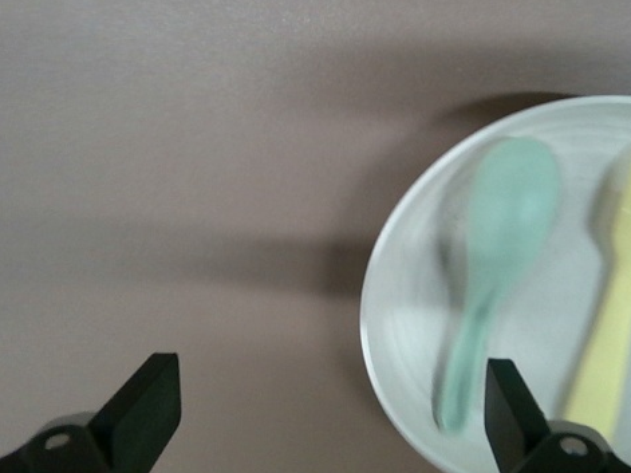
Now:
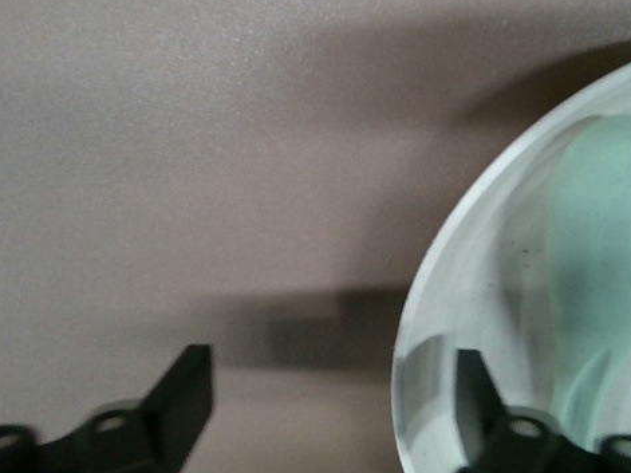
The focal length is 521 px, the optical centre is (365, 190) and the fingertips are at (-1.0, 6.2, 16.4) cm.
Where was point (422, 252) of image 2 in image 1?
[389, 211]
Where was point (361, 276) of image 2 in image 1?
[346, 223]
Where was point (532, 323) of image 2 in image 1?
[454, 263]
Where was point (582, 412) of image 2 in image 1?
[478, 321]
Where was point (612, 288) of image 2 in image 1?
[504, 243]
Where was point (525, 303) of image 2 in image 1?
[451, 250]
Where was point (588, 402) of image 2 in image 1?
[483, 315]
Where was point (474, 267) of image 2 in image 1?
[422, 225]
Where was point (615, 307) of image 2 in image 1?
[505, 259]
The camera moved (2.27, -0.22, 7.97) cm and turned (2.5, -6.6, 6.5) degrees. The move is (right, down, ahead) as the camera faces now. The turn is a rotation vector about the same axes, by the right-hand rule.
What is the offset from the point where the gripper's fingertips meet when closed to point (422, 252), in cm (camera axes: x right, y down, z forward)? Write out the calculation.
Match in image 1: (389, 211)
Lens distortion: small
Corrected for the turn = (389, 211) rotated by (-2.5, 6.6, -6.5) degrees = (453, 228)
Disparity in x = 453 - 422 = 31 px
Pixels from centre = 453 - 365 = 88 px
Depth = (focal length · move right - pixels from centre · move ahead) / disparity = (521 · 2.27 - 88 · 7.97) / 31 = (1182.67 - 701.36) / 31 = 481.31 / 31 = 15.5 cm
Right of the camera = (x - centre x) · depth / focal length = (422 - 365) · 15.5 / 521 = 1.7 cm
Down from the camera = (y - centre y) · depth / focal length = (252 - 190) · 15.5 / 521 = 1.8 cm
Offset = (right, down, depth) - fingertips = (1.7, 1.8, 15.5) - (-1.0, 6.2, 16.4) = (2.7, -4.4, -0.9) cm
Is that point where the fingertips would close? no
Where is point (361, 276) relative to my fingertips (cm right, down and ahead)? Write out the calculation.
Match in image 1: (346, 223)
Lens distortion: small
Corrected for the turn = (346, 223) rotated by (-2.5, 6.6, -6.5) degrees = (411, 245)
Disparity in x = 411 - 361 = 50 px
Pixels from centre = 411 - 365 = 46 px
Depth = (focal length · move right - pixels from centre · move ahead) / disparity = (521 · 2.27 - 46 · 7.97) / 50 = (1182.67 - 366.62) / 50 = 816.05 / 50 = 16.3 cm
Right of the camera = (x - centre x) · depth / focal length = (361 - 365) · 16.3 / 521 = -0.1 cm
Down from the camera = (y - centre y) · depth / focal length = (276 - 190) · 16.3 / 521 = 2.7 cm
Offset = (right, down, depth) - fingertips = (-0.1, 2.7, 16.3) - (-1.0, 6.2, 16.4) = (0.9, -3.5, -0.1) cm
Is that point where the fingertips would close? no
